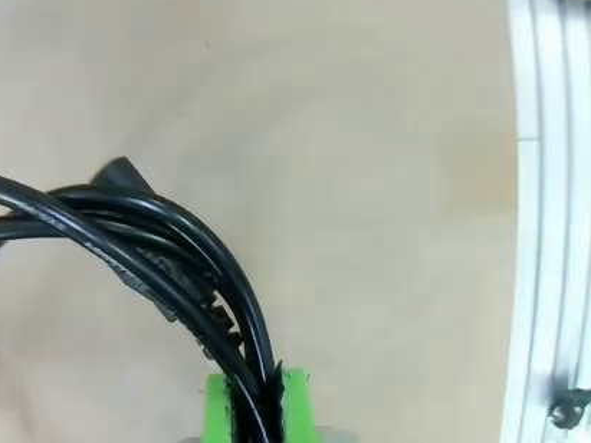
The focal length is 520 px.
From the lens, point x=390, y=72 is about 22.7 centimeters away.
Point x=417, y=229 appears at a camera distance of 24.3 centimeters.
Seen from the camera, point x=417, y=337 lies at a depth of 25.5 centimeters.
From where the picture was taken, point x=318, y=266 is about 24.1 centimeters away.
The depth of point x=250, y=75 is 21.9 centimeters.
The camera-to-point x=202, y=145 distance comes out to 22.3 centimeters.
